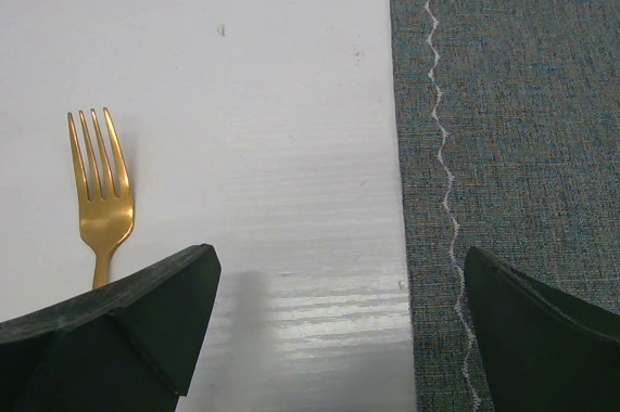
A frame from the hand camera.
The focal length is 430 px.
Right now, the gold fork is 11.8 centimetres from the gripper tips.
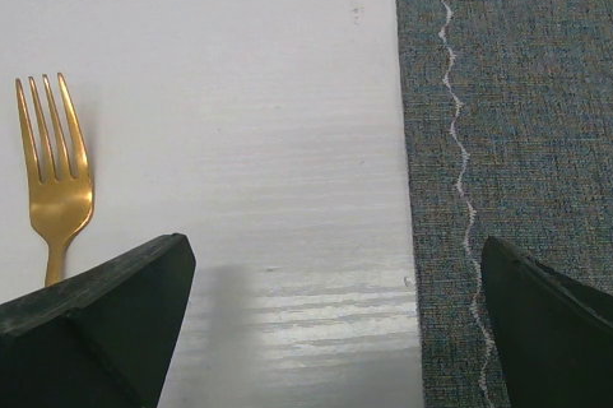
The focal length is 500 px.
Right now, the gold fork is 12.0 centimetres from the gripper tips.
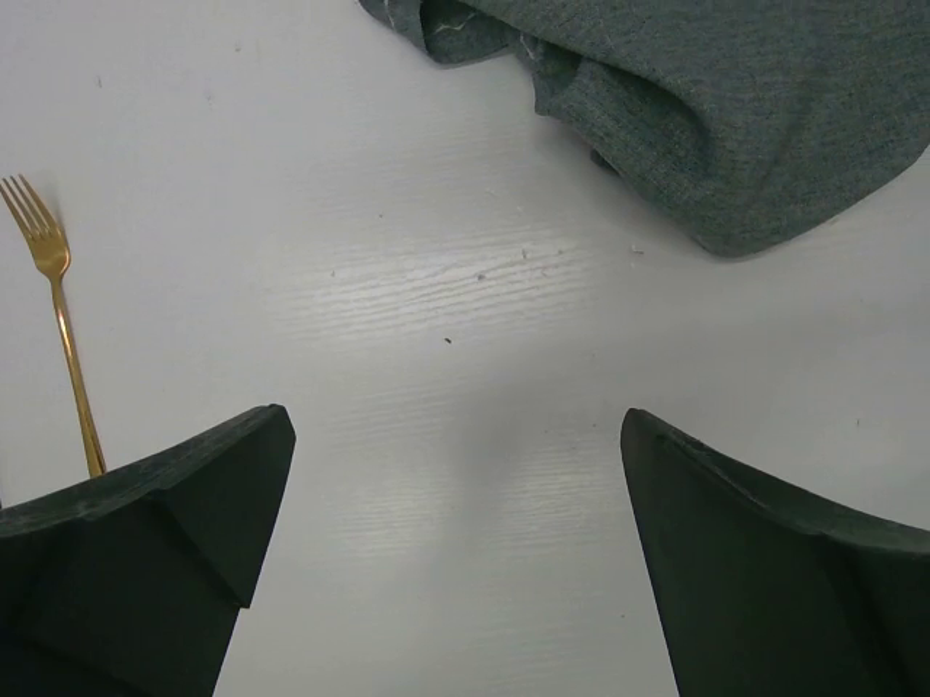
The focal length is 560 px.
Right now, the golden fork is 33.0 centimetres from the gripper tips.
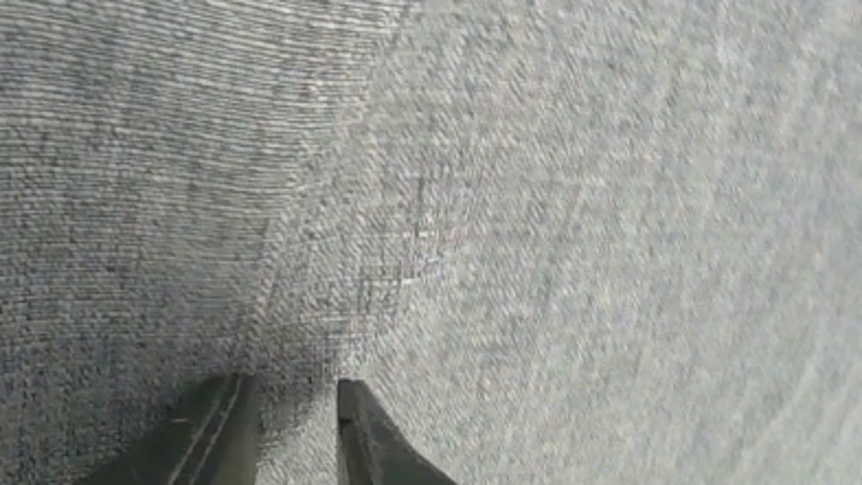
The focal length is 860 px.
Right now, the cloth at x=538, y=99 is 7.4 centimetres from the gripper tips.
